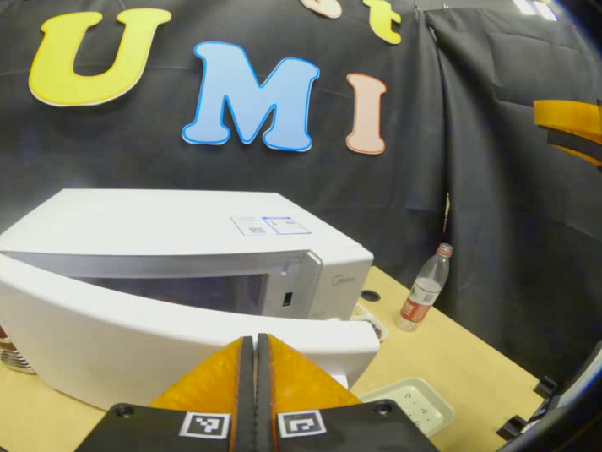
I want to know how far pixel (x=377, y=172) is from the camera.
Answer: roughly 92.8 cm
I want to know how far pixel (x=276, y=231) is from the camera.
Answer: roughly 33.9 cm
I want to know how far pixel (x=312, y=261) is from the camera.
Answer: roughly 29.4 cm
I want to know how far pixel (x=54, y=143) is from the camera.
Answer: roughly 37.4 cm
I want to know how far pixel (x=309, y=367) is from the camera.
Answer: roughly 10.5 cm
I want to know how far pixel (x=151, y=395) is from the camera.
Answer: roughly 13.0 cm
